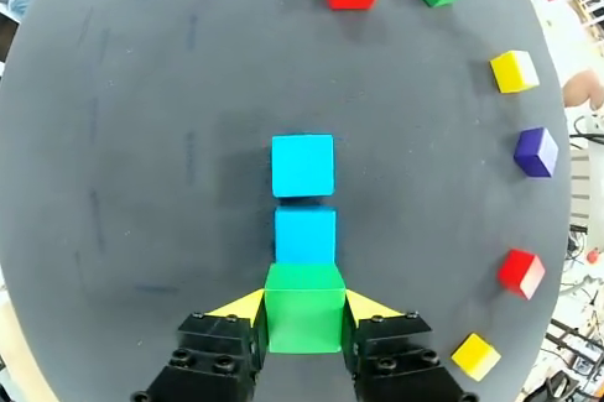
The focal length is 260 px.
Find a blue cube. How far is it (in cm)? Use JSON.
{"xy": [301, 157], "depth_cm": 12.6}
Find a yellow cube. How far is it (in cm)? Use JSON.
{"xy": [474, 356], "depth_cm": 15.3}
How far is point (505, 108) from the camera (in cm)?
16.6
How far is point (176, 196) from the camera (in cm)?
15.1
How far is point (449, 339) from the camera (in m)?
0.172
